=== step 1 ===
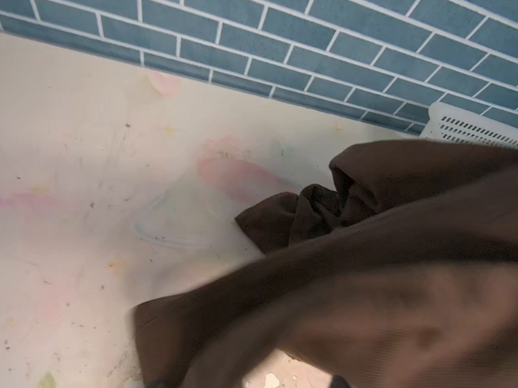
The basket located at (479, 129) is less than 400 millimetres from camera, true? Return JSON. {"answer": false}
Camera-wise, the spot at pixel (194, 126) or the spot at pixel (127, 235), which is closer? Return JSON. {"answer": "spot at pixel (127, 235)"}
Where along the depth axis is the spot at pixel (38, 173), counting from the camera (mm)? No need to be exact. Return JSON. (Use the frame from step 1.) {"answer_mm": 343}
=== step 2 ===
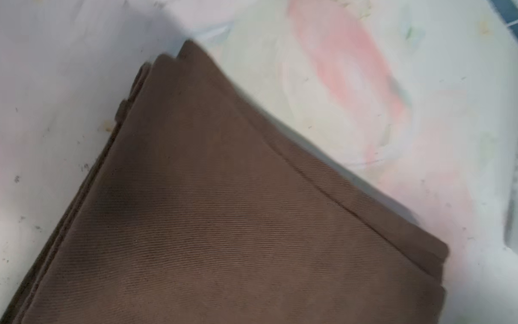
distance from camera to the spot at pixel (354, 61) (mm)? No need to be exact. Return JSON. {"answer_mm": 309}
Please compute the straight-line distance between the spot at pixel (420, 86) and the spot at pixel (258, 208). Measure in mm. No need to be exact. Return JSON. {"answer_mm": 270}
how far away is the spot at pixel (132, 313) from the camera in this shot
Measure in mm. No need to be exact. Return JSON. {"answer_mm": 144}
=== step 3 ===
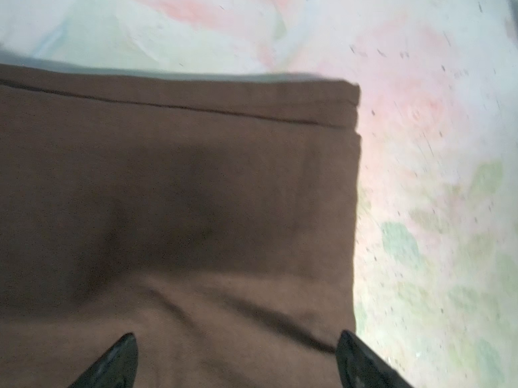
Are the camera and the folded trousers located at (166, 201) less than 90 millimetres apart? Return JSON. {"answer": false}
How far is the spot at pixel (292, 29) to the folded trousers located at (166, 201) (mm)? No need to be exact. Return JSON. {"answer_mm": 193}
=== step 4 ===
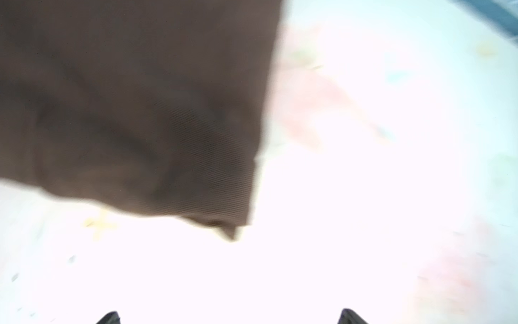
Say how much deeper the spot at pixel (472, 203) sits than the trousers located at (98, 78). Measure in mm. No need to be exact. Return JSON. {"answer_mm": 188}
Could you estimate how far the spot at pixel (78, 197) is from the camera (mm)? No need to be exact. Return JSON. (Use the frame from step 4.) {"answer_mm": 155}
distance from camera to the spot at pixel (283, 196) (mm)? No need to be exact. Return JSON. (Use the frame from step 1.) {"answer_mm": 412}
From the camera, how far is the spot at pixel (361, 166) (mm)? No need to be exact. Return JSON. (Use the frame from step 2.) {"answer_mm": 309}
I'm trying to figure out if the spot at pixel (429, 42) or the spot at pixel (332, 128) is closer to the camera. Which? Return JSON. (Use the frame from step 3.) {"answer": "spot at pixel (332, 128)"}
